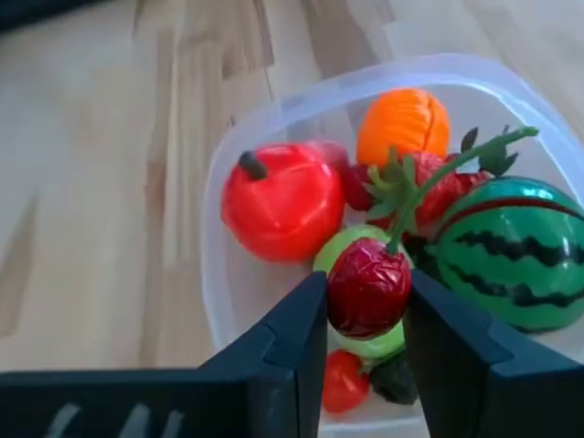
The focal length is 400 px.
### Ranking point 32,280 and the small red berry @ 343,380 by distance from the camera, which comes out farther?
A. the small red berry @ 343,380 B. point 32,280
B

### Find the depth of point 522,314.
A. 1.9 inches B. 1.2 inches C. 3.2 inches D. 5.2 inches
D

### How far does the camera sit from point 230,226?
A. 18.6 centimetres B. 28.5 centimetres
A

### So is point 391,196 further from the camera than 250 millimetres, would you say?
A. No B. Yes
A

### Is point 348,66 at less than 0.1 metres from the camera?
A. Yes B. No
B

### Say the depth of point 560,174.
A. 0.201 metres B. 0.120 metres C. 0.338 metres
A

